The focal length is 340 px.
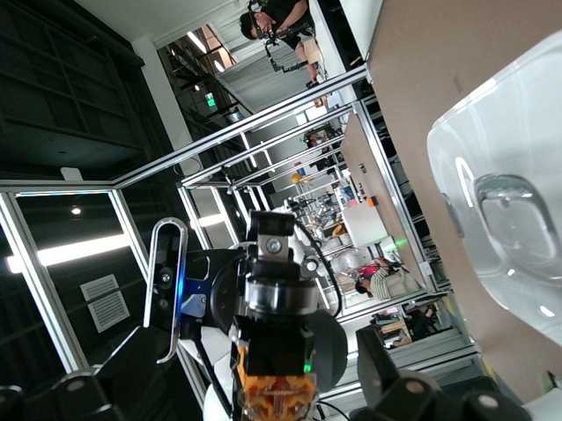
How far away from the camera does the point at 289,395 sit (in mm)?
160

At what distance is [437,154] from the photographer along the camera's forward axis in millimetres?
408

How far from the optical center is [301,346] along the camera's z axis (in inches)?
6.46

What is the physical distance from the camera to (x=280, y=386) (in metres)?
0.16

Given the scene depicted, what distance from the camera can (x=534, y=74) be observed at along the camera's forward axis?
197 mm

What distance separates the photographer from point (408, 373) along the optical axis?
0.375ft

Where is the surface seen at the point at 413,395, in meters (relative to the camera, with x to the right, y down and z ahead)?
(0.039, 0.055, 0.100)

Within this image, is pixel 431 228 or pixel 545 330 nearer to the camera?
pixel 545 330

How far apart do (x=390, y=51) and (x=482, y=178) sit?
0.76 meters

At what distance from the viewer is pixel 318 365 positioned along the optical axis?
337mm

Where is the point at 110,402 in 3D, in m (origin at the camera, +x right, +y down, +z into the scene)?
(-0.055, 0.062, 0.109)

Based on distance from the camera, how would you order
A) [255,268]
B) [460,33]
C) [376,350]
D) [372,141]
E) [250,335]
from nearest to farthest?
[376,350], [250,335], [255,268], [460,33], [372,141]

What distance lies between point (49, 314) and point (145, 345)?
1.04m

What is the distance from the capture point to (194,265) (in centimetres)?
33.0

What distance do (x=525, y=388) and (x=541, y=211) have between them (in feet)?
3.25

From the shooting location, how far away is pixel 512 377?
3.323 feet

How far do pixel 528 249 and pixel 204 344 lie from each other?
30.1 cm

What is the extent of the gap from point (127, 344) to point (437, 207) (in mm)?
1118

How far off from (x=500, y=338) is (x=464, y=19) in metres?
0.89

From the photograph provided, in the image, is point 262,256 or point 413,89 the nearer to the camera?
point 262,256

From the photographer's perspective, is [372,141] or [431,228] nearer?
[431,228]

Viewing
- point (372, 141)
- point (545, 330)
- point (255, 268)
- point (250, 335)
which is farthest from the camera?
point (372, 141)

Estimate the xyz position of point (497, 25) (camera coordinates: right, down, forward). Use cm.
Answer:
(29.3, -25.1, 45.6)
